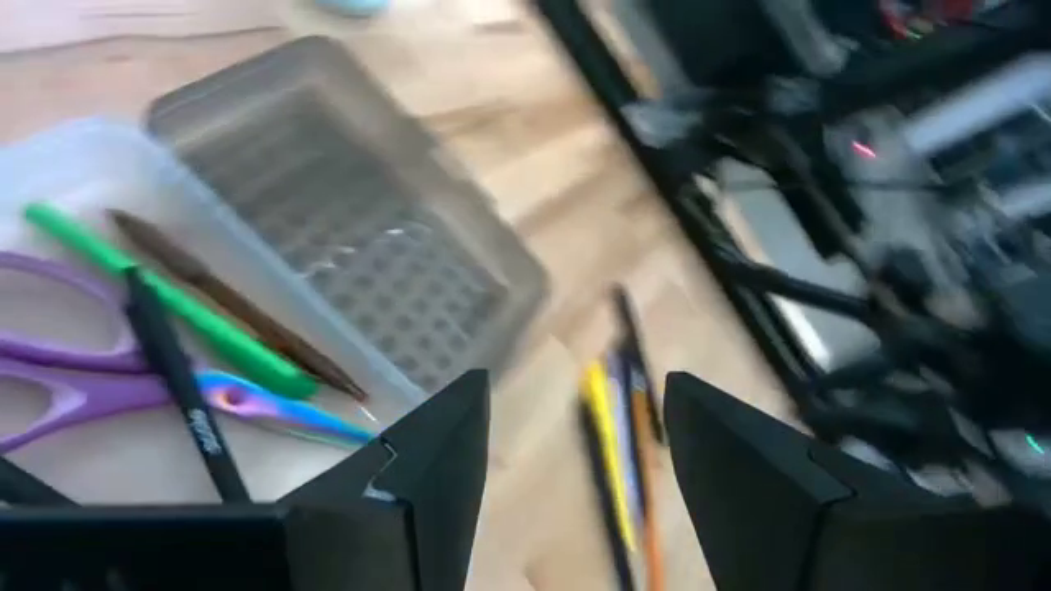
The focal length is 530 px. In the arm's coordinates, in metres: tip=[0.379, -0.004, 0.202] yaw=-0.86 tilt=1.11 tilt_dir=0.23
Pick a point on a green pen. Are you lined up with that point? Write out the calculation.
Green pen: pixel (165, 296)
Going straight down, the gripper lands at: (252, 520)
Gap right in the picture ≈ -0.062 m
Gap up in the picture ≈ 0.086 m
Picture right, in the arm's axes = (cos(yaw), sin(yaw)) = (cos(-0.86), sin(-0.86)) = (0.652, -0.758)
Picture up, in the arm's axes = (-sin(yaw), cos(yaw)) = (0.758, 0.652)
Move = gap right × picture right + gap up × picture up = -0.062 × (0.652, -0.758) + 0.086 × (0.758, 0.652) = (0.025, 0.103) m
New position = tip + move = (0.379, -0.004) + (0.025, 0.103) = (0.404, 0.099) m
Distance to move = √(0.025² + 0.103²) = 0.106 m
Lined up (within 0.02 m)? 0.106 ≥ 0.02, so no
